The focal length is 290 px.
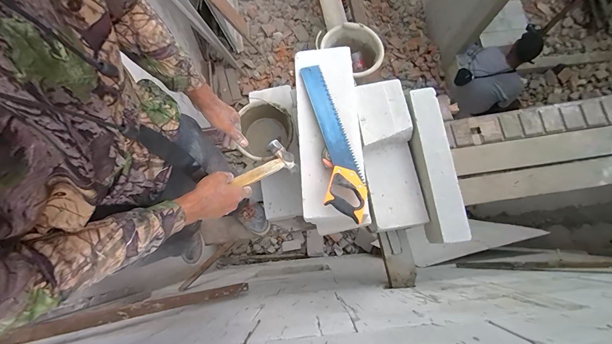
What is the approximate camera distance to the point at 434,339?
2.093ft

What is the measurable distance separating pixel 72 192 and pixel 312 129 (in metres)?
0.723

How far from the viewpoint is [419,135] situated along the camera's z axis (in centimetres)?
118.8

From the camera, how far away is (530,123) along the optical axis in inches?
53.33

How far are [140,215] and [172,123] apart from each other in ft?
0.576

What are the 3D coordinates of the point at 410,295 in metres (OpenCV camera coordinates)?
(0.391, 0.460, 1.094)

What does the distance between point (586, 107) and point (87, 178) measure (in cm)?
186.3

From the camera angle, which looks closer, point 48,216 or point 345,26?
point 48,216

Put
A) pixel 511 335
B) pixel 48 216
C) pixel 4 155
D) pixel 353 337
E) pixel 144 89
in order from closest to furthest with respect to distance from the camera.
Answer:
1. pixel 4 155
2. pixel 48 216
3. pixel 144 89
4. pixel 511 335
5. pixel 353 337

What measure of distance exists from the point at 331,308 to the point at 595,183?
1217 mm

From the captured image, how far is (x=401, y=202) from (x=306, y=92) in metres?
0.580

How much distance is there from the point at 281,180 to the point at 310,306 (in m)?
0.521

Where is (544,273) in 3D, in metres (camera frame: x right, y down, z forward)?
(0.991, 0.423, 1.218)

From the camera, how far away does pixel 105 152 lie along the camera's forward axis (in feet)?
1.039

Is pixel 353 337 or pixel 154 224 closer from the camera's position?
pixel 154 224

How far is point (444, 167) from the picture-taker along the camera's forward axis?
1.132 metres

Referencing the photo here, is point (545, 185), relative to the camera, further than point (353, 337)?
Yes

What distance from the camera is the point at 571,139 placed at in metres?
1.211

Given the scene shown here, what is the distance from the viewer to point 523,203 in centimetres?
235.1

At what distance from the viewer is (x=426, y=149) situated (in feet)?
3.849

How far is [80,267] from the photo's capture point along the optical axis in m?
0.339

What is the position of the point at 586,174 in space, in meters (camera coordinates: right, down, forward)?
(1.182, 0.009, 1.236)

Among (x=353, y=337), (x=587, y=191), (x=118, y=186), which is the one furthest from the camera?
(x=587, y=191)
